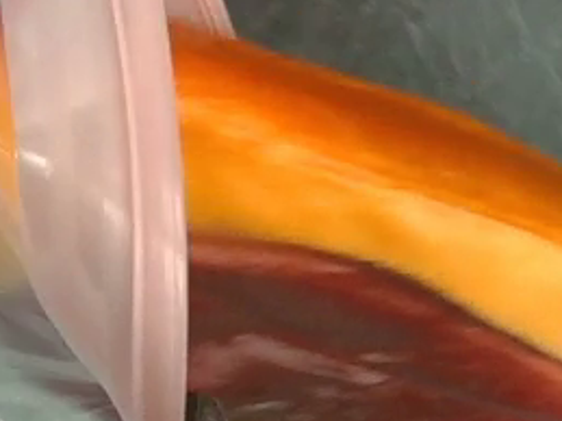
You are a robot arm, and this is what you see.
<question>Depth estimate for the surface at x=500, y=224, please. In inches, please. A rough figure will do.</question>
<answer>about 6 inches</answer>
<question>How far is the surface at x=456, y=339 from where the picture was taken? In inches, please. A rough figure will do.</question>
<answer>about 6 inches</answer>
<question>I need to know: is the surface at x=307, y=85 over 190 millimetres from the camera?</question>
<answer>no</answer>
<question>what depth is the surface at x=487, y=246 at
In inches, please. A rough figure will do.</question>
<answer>about 6 inches</answer>
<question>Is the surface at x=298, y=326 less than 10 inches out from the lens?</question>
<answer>yes</answer>
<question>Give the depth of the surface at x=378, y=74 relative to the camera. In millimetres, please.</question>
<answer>about 299 millimetres</answer>
